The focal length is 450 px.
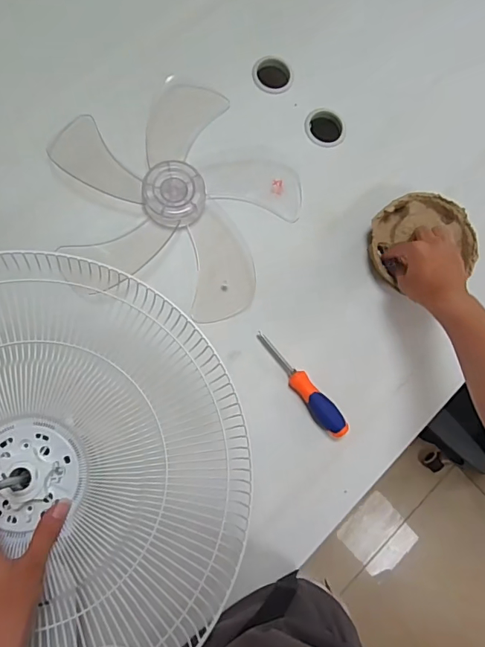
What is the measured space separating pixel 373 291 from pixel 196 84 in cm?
42.9

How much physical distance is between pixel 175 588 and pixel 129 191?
1.692ft

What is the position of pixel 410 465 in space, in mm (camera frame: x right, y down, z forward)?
(527, 443, 1413)

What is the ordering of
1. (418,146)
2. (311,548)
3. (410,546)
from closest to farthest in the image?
(311,548)
(418,146)
(410,546)

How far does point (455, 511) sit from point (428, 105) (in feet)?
3.766

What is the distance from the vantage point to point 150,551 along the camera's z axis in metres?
0.451

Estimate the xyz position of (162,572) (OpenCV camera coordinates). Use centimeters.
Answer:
(-7.9, 24.5, 44.6)

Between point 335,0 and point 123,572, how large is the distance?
2.866ft

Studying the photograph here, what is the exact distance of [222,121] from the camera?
0.707m

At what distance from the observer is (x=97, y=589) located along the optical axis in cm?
43.9

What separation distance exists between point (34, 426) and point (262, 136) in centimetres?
53.1

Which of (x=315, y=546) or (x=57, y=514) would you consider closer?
(x=57, y=514)

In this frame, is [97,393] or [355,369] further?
[355,369]

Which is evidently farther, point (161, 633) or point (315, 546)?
point (315, 546)

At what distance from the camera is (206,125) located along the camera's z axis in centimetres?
70.1

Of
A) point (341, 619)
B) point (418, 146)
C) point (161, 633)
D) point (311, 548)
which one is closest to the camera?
point (161, 633)

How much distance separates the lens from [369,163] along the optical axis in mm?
730

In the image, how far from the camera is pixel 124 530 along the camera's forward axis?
45.4cm

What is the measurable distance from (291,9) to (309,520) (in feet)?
2.593

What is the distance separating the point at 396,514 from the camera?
4.419ft

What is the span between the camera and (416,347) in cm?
68.4

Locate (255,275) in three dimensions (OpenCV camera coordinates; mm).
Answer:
(19, -71, 664)

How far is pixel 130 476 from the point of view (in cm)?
46.5
